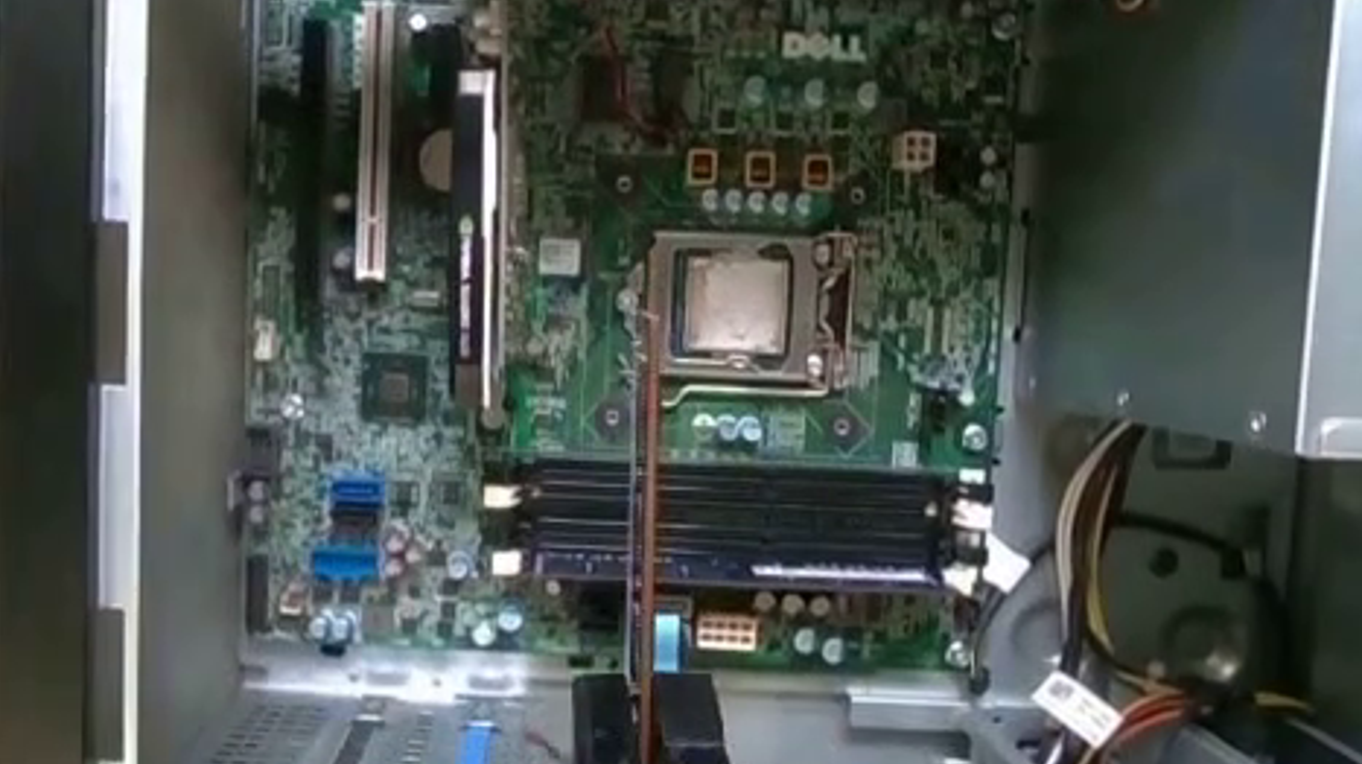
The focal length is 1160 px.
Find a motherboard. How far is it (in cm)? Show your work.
Pixel: (745, 191)
Opposite edges: (251, 268), (999, 308)
Size in pixels = √((999 − 251)² + (308 − 268)²) = 749 px
True size ≈ 24.4 cm
Depth = focal length × true size ÷ size in pixels = 1160 × 24.4 ÷ 749 = 37.8 cm
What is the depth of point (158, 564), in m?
0.31
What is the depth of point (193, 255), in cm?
33.0
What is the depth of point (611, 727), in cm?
15.2
